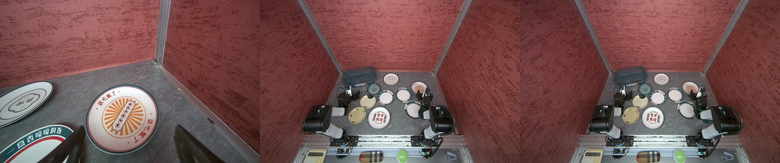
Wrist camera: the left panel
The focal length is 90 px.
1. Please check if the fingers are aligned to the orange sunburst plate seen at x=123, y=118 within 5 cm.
No
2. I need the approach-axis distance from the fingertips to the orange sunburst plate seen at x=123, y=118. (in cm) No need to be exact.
10 cm
